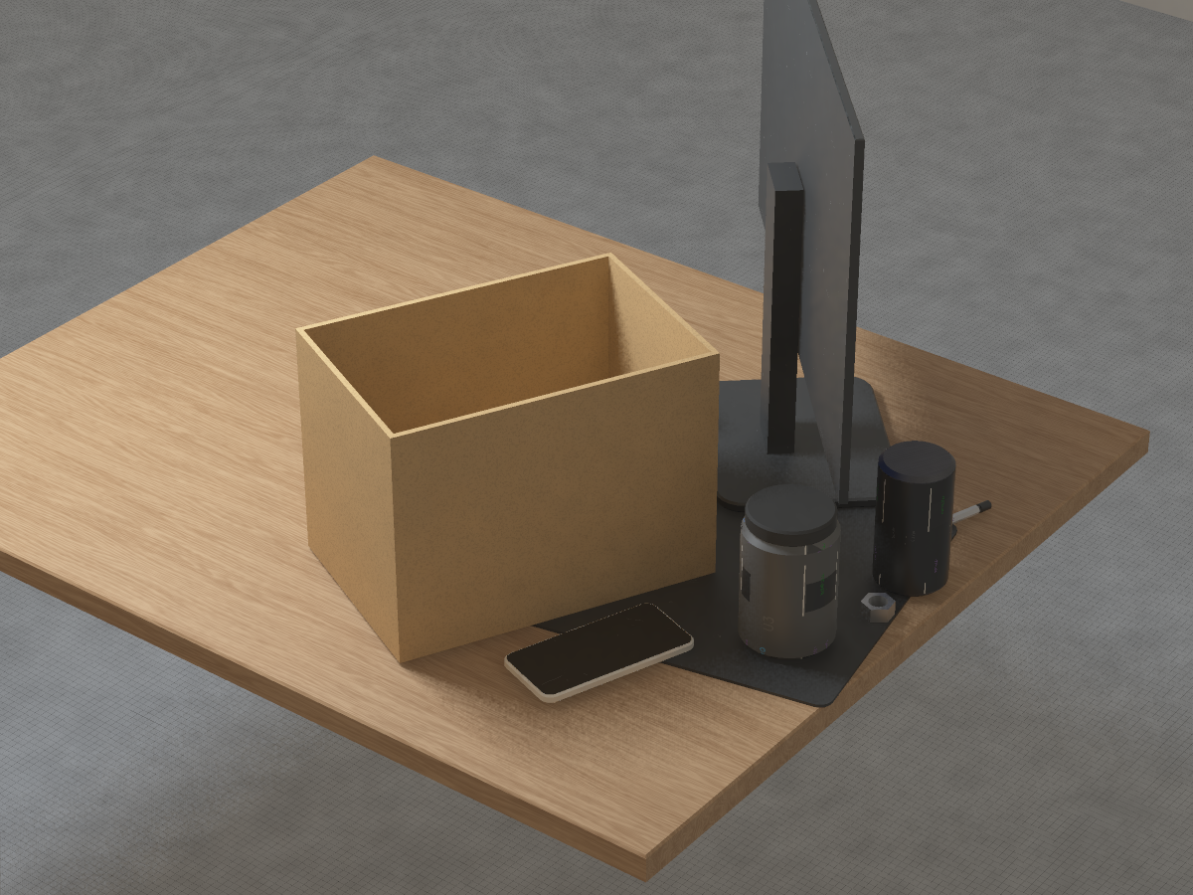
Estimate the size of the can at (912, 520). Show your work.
Physical size ≈ 13.5 cm
Opposite edges: (908, 596), (918, 440)
Size in pixels = √((918 - 908)² + (596 - 440)²) = 156 px
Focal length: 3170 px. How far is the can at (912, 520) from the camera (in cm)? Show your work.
Distance = focal length × physical size / size in pixels = 3170 × 13.5 / 156 = 274.3 cm
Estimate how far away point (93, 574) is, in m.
2.77
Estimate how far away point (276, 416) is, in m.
3.00
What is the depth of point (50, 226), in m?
4.89
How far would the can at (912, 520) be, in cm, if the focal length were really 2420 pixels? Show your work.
Distance = focal length × physical size / size in pixels = 2420 × 13.5 / 156 = 209.4 cm
